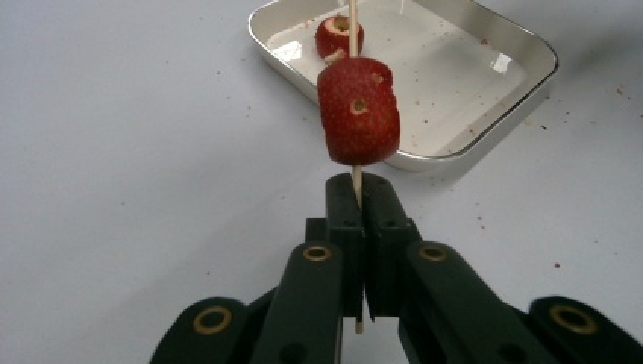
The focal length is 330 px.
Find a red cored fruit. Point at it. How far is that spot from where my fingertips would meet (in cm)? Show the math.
Where the fingertips would meet: pixel (349, 203), depth ≈ 11.4 cm
Red cored fruit: pixel (358, 102), depth ≈ 8.2 cm
Ahead = object depth - fingertip depth = 8.2 - 11.4 = -3.2 cm
Right of the fingertips ≈ 0.0 cm
Down from the fingertips ≈ -2.7 cm
Distance = √(ahead² + right² + down²) = √((-3.2)² + 0.0² + (-2.7)²) = 4.2 cm
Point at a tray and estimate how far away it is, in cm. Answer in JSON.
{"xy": [473, 65], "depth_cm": 21.4}
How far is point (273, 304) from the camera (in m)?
0.057
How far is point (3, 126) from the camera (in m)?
0.160
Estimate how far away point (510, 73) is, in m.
0.213
